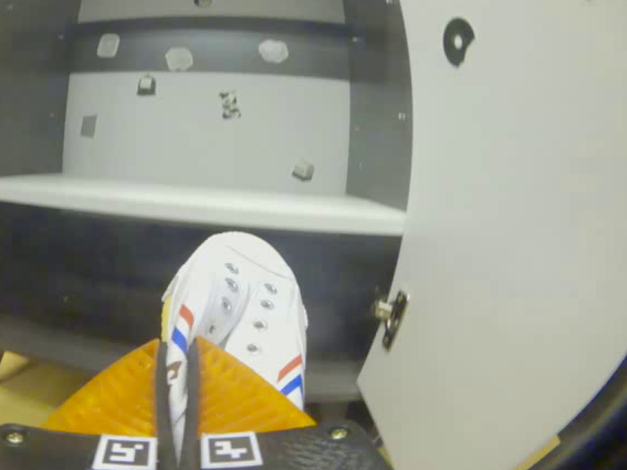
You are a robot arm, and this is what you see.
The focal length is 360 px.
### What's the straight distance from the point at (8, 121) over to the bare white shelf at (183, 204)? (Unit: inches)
I'd say 12.6 in.

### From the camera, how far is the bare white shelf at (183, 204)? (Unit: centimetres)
28.4 cm from the camera.

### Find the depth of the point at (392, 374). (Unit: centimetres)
It's about 29.8 cm away.

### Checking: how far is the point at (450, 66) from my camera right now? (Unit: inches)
Roughly 9.3 in.

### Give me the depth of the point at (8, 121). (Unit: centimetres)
Somewhere near 31.7 cm.

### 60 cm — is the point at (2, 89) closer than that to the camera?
yes

